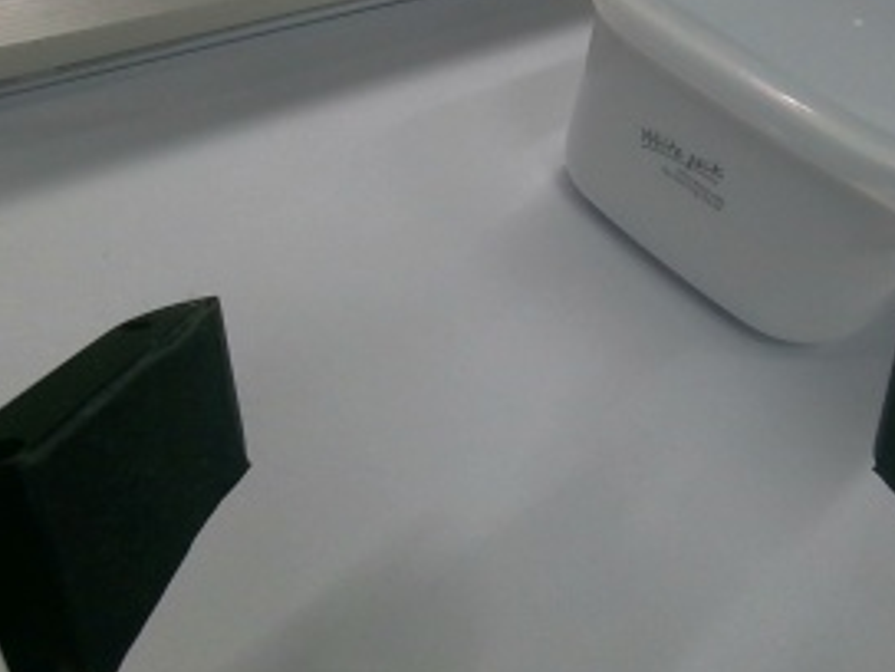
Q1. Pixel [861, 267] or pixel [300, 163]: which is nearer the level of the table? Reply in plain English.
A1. It's pixel [300, 163].

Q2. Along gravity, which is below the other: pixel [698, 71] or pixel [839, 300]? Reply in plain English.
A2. It's pixel [839, 300].

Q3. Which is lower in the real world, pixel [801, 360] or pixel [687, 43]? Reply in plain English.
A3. It's pixel [801, 360].

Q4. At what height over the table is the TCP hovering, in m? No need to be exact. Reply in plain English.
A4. The drop is 0.05 m.

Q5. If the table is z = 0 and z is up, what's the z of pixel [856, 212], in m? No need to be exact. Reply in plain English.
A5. It's 0.05 m up.

